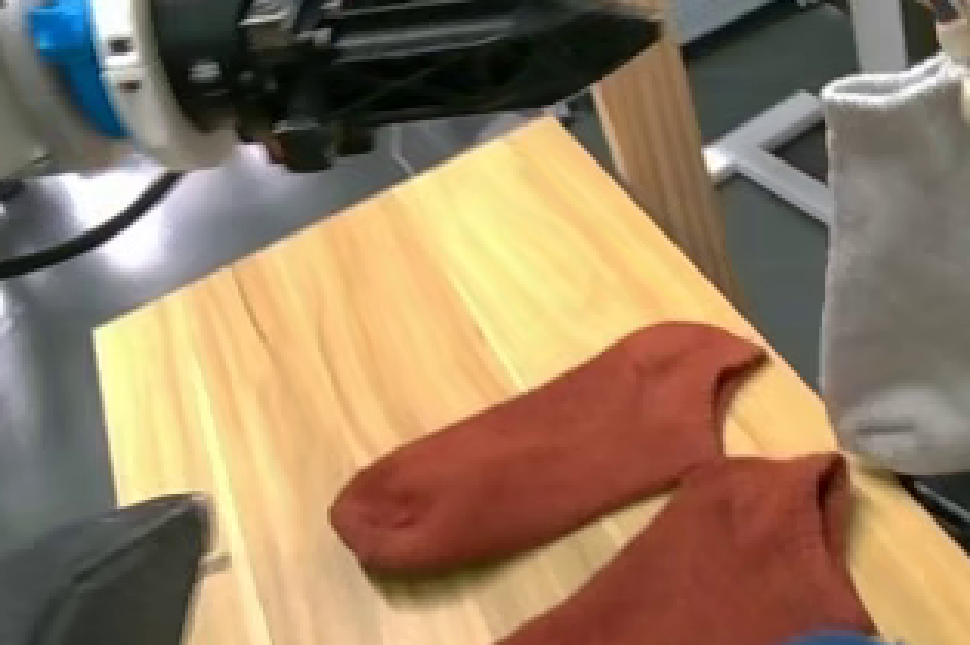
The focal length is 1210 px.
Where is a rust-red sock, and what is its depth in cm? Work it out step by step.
Location: (483, 492)
Opposite edges: (357, 554), (765, 353)
Span in the image = √((765 − 357)² + (554 − 353)²) = 455 px
Actual span ≈ 18.9 cm
Distance from the camera = focal length × actual span ÷ span in the image = 1210 × 18.9 ÷ 455 = 50.3 cm
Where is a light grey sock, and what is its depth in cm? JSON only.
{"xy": [956, 217], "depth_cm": 35.2}
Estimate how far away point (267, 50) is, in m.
0.27
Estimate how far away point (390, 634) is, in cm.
46.7
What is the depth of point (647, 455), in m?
0.49
